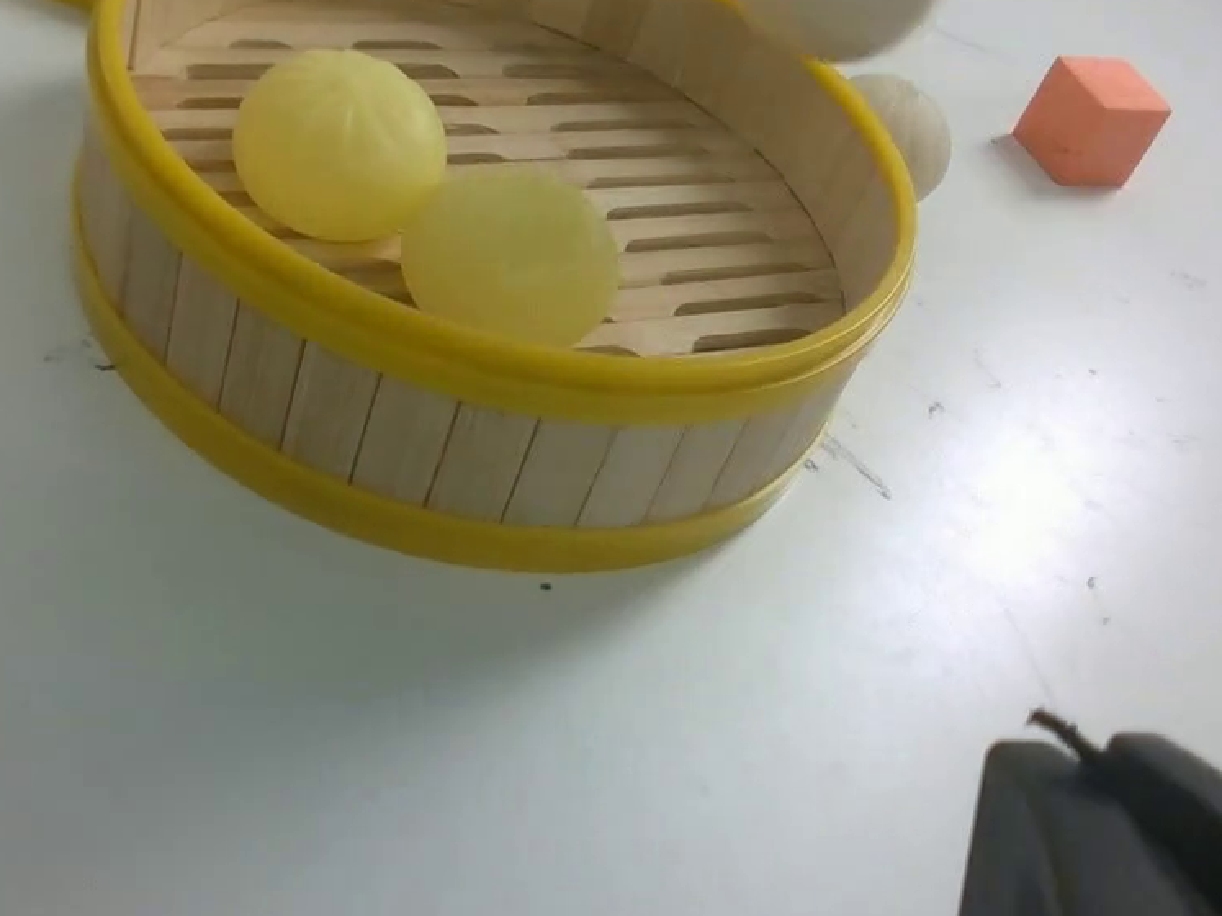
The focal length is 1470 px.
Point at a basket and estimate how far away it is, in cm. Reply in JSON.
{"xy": [373, 313], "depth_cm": 31.2}
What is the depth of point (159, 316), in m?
0.347
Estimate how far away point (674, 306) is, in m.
0.400
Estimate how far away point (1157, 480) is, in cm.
47.9
